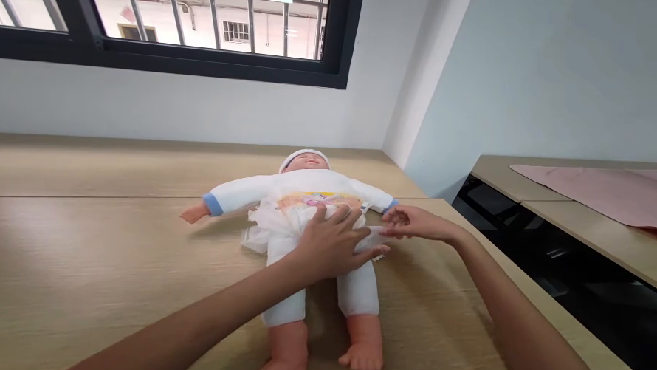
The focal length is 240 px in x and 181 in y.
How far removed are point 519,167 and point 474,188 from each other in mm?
207

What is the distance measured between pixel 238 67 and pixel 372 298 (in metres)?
0.93

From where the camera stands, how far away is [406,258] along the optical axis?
42.5 centimetres

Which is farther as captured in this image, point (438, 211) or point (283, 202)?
point (438, 211)

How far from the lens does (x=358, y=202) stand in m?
0.42

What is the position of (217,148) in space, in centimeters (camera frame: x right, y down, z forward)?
(-39.4, -17.6, 83.4)

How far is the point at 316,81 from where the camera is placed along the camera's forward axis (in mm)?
754

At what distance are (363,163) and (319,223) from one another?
519 mm

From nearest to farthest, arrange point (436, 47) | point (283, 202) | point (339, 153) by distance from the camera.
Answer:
point (283, 202), point (436, 47), point (339, 153)

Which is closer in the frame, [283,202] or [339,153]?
[283,202]

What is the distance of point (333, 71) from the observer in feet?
2.27

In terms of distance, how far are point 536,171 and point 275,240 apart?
1.09 m

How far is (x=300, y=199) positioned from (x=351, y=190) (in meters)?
0.11

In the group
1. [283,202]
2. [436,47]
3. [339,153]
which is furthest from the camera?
[339,153]

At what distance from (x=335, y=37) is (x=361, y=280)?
31.18 inches

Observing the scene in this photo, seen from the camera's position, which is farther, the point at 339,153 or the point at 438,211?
the point at 339,153

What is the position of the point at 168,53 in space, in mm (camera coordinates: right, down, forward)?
(-514, -557, 699)

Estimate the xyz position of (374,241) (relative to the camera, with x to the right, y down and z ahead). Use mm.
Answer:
(83, 131, 440)

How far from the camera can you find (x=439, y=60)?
541 mm

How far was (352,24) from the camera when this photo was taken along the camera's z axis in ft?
1.93

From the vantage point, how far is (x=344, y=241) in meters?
0.33

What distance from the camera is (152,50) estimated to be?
681 mm

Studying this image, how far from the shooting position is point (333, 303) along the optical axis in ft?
1.15
